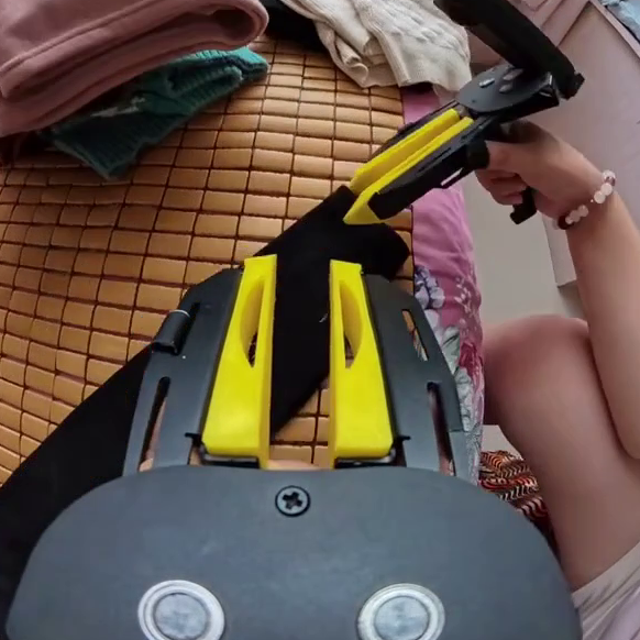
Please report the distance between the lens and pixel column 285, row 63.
31 cm
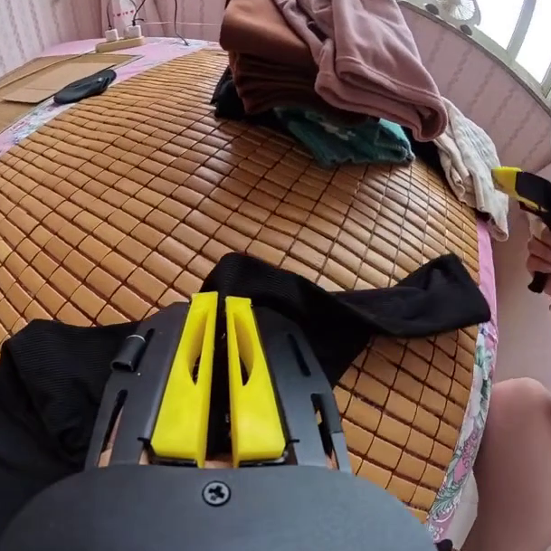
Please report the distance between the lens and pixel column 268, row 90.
32 cm
